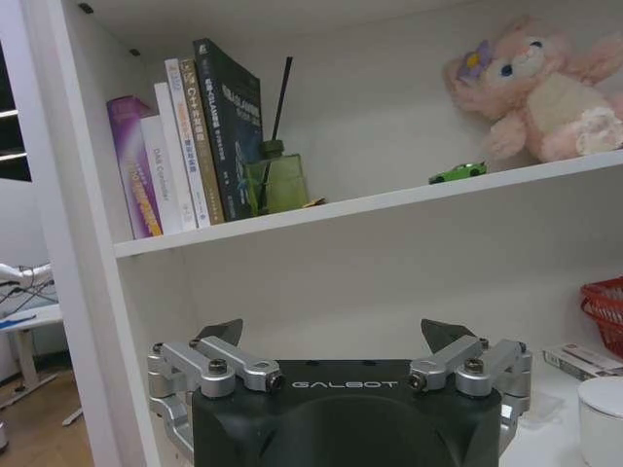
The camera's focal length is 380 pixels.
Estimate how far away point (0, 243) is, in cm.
364.0
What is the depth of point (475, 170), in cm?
55.0
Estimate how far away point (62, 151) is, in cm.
72.9
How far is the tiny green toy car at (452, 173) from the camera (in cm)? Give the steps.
True size ≈ 7.9 cm
Endpoints: (431, 177), (486, 167)
Apparent size = √((486 - 431)² + (177 - 167)²) = 56 px
Depth = focal length × true size / apparent size = 380 × 7.9 / 56 = 53.6 cm
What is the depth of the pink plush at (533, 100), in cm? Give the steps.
True size ≈ 23.3 cm
Endpoints: (533, 19), (533, 154)
Apparent size = 154 - 19 = 135 px
Depth = focal length × true size / apparent size = 380 × 23.3 / 135 = 65.6 cm
